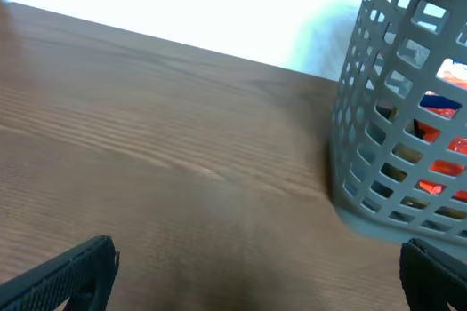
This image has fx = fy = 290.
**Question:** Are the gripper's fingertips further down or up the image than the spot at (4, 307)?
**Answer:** The gripper's fingertips are further up in the image.

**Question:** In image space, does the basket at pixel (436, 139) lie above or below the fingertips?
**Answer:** The basket at pixel (436, 139) appears above the fingertips in the picture.

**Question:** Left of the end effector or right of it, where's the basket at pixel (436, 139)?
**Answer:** Right, as far as I can tell.

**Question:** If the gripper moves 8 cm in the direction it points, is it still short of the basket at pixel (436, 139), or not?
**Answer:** yes

